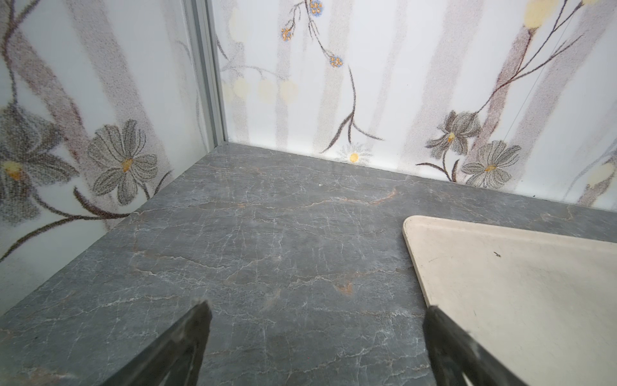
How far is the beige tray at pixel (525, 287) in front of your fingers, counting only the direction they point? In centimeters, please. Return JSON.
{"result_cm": 10.4}
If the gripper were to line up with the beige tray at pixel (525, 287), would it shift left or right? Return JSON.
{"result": "right"}
